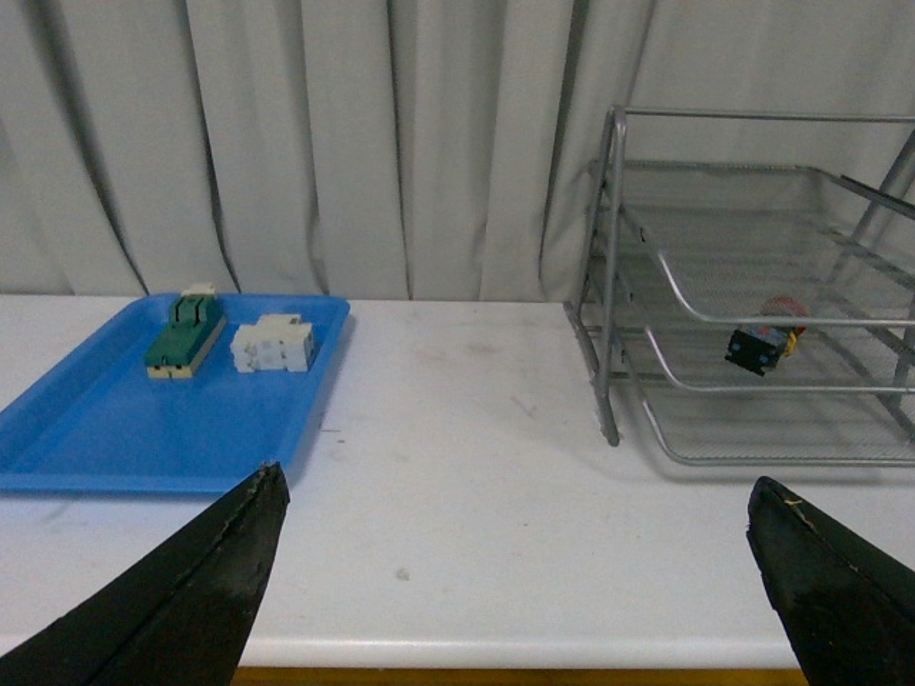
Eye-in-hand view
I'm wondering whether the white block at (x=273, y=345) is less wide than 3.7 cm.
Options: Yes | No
No
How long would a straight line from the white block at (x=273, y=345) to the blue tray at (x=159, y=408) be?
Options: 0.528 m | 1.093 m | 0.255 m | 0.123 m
0.123 m
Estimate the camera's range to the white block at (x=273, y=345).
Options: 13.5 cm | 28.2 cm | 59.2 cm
59.2 cm
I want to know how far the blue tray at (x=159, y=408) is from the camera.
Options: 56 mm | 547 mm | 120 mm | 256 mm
547 mm
